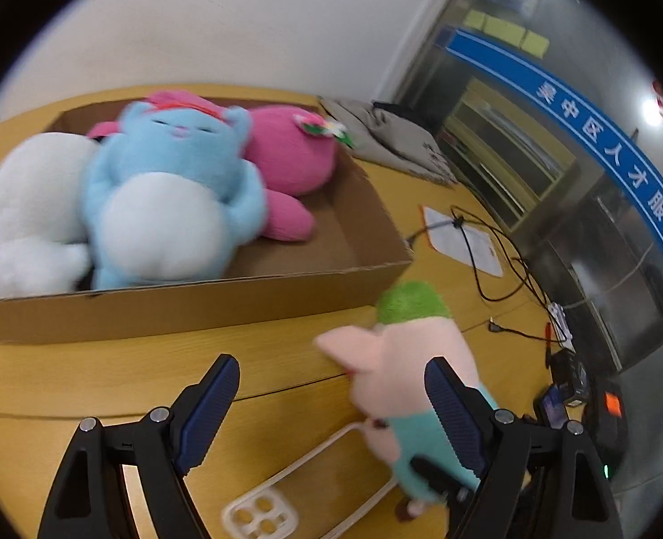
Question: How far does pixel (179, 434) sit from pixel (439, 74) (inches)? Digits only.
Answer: 42.2

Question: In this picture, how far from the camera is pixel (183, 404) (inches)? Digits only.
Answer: 2.9

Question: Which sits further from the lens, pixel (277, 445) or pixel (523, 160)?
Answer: pixel (523, 160)

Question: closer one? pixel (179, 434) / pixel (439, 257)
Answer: pixel (179, 434)

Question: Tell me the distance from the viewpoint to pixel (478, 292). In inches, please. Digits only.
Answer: 16.4

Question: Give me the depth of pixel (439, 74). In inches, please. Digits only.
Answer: 29.1

